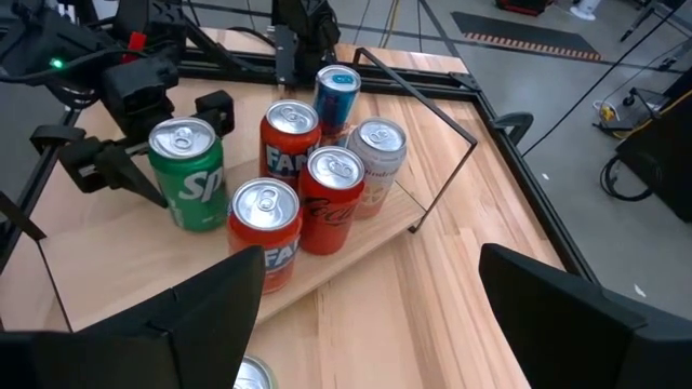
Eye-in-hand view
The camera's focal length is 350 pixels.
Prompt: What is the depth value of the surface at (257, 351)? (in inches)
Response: 14.7 inches

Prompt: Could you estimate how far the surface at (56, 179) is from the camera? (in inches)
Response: 17.8 inches

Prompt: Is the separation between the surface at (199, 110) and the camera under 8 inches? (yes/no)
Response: No

